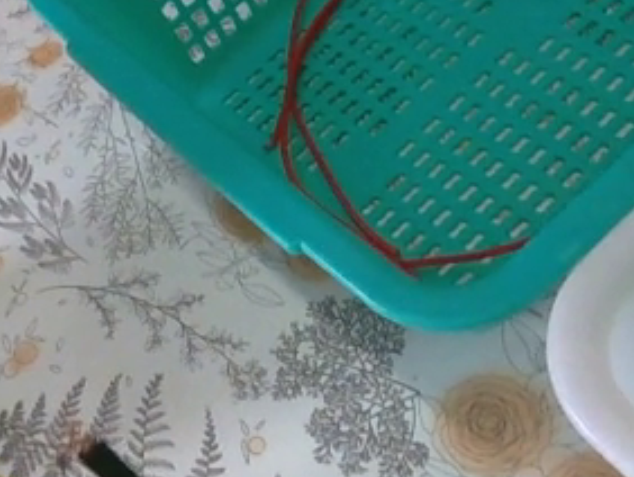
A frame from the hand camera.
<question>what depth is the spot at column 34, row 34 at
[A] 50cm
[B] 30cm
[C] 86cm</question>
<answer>[A]</answer>
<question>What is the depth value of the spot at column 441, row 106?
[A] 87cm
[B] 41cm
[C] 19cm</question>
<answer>[B]</answer>
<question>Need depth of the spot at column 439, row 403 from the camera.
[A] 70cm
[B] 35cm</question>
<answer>[B]</answer>
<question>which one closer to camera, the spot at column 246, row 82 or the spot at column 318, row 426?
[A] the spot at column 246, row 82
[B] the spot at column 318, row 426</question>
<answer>[B]</answer>
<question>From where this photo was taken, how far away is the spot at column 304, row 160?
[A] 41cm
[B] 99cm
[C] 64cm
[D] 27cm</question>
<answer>[A]</answer>
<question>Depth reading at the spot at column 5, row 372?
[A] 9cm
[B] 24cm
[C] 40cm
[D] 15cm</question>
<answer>[C]</answer>
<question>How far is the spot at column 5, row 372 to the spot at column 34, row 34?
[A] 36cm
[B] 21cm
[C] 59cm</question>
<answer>[B]</answer>
